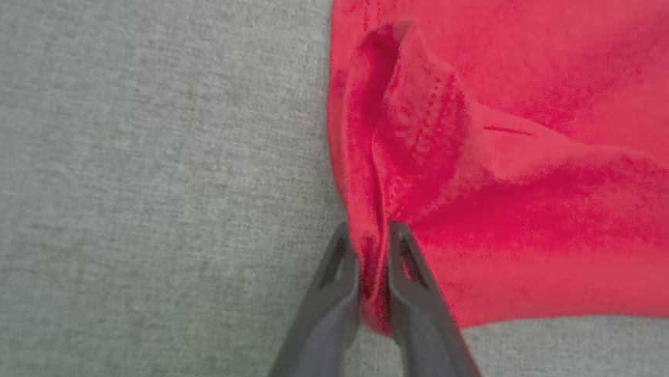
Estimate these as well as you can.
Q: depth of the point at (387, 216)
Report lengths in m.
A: 0.112 m
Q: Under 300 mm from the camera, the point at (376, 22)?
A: yes
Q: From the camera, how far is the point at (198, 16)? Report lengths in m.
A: 0.130 m
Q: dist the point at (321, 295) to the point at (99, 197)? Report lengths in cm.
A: 7.0 cm
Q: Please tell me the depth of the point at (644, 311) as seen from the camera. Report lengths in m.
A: 0.127 m
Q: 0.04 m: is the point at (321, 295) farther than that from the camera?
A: yes
